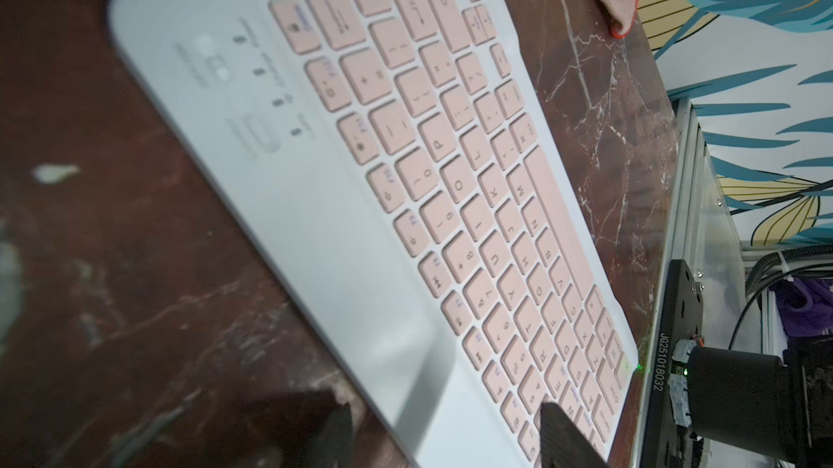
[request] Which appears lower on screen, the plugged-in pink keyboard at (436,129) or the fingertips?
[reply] the fingertips
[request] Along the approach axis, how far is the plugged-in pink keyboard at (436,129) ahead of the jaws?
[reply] 67 millimetres
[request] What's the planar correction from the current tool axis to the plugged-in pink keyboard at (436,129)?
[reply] left 3 millimetres / up 63 millimetres
